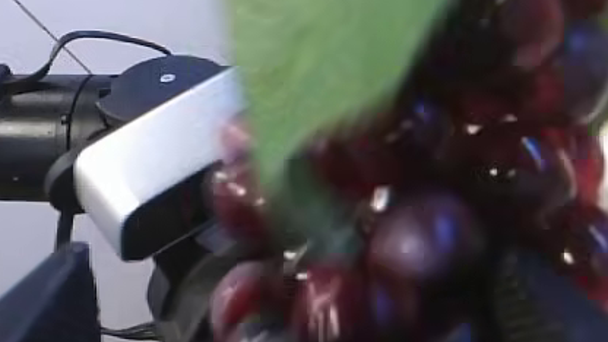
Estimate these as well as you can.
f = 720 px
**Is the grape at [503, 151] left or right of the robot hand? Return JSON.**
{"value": "right"}

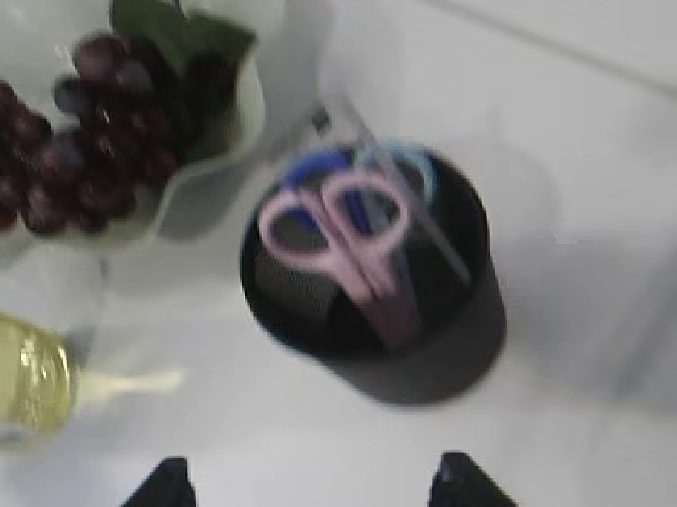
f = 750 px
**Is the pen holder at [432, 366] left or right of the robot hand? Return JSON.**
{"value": "right"}

